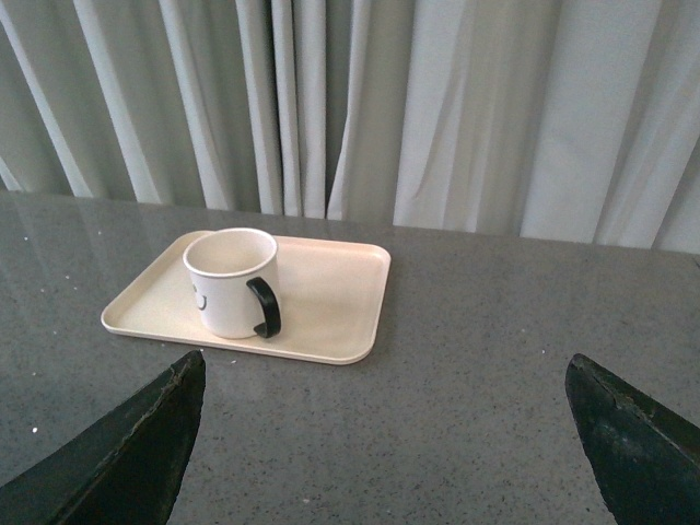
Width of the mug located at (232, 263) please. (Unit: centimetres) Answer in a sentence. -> Measured across, the mug located at (232, 263) comes to 8.2 cm.
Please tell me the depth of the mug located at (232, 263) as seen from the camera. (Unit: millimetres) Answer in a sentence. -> The mug located at (232, 263) lies at roughly 473 mm from the camera.
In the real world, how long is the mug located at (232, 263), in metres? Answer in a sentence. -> The actual length of the mug located at (232, 263) is close to 0.117 m.
